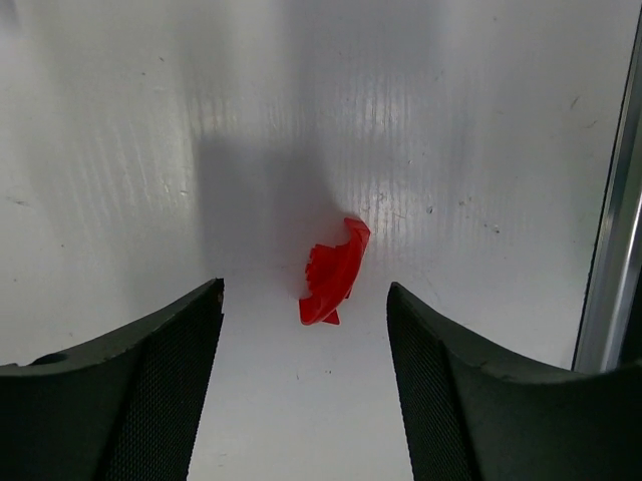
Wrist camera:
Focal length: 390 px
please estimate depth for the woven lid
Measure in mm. Woven lid not visible
So how far away from us is the point at column 37, row 273 in this picture in mm? 177
Where in the image do you see the red curved lego, and how far from the camera (in mm)? column 334, row 276, 176 millimeters
Give the depth of the point at column 156, row 374 relative to the camera. Measure in mm. 91
